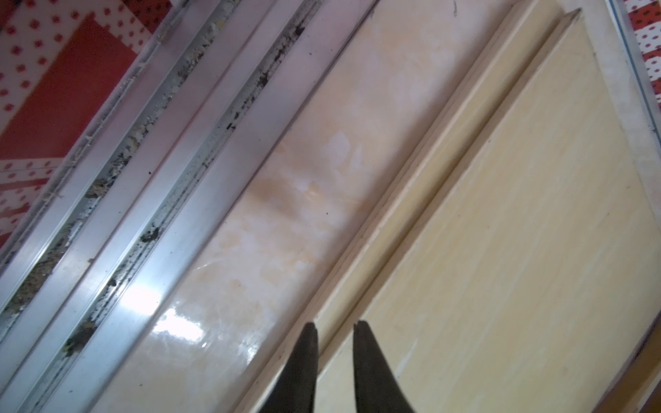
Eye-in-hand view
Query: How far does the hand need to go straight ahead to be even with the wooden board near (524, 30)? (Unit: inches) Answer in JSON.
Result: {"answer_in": 4.5}
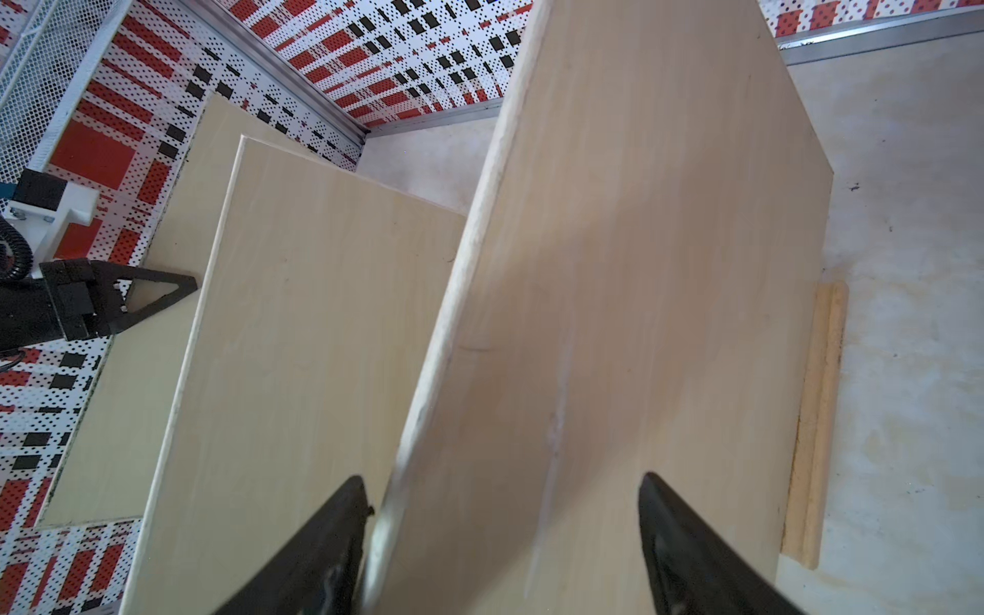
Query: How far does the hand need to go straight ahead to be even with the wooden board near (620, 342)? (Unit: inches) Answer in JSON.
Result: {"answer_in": 1.9}
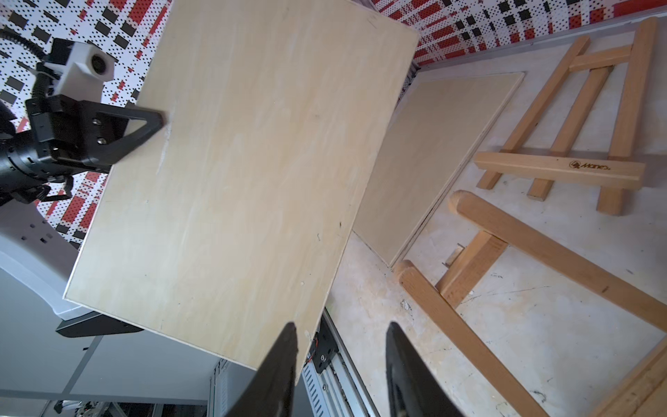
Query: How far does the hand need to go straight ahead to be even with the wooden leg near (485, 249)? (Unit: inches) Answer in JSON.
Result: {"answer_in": 3.5}
